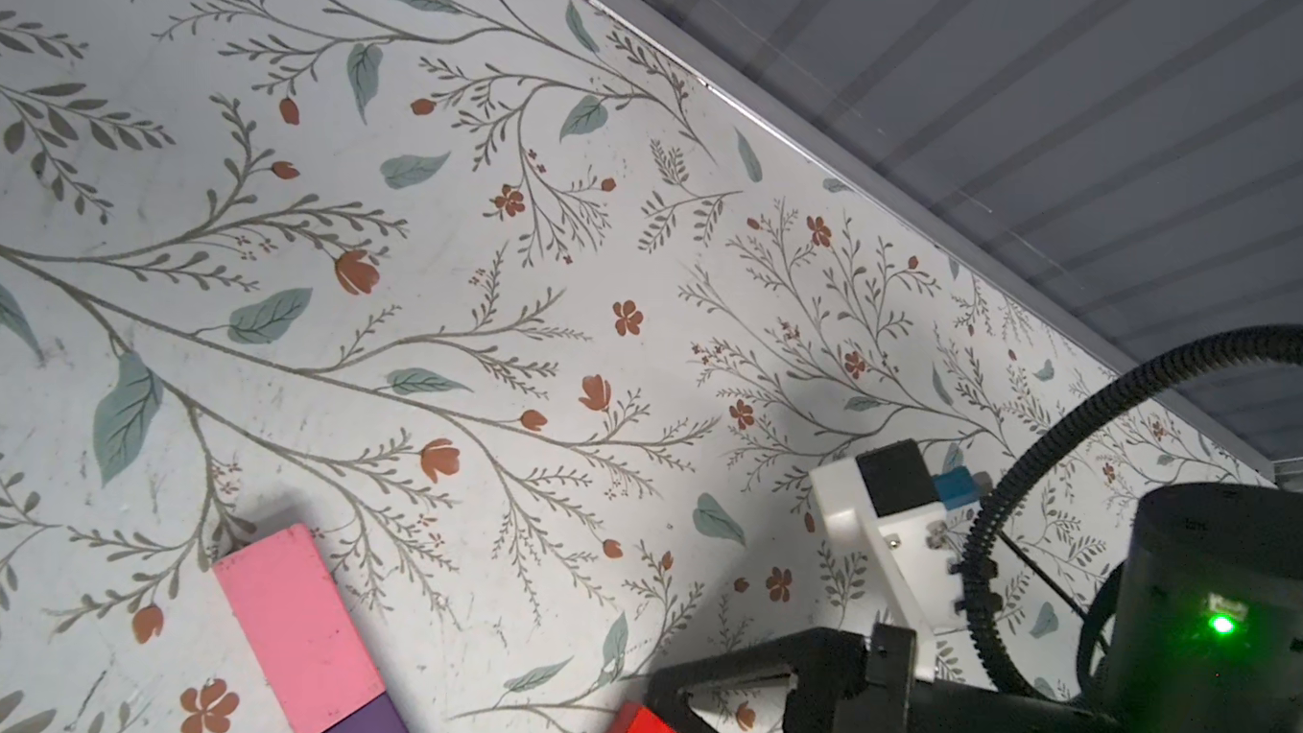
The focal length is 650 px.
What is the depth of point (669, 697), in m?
0.250
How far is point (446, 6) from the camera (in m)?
0.285
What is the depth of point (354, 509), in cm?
23.2
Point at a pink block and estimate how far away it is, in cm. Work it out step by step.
Pixel: (272, 578)
Opposite edges: (257, 542), (343, 718)
Size in the image = sqrt((343 - 257)**2 + (718 - 542)**2) = 196 px
Physical size ~ 5.9 cm
Depth = focal length * physical size / size in the image = 650 * 5.9 / 196 = 19.6 cm
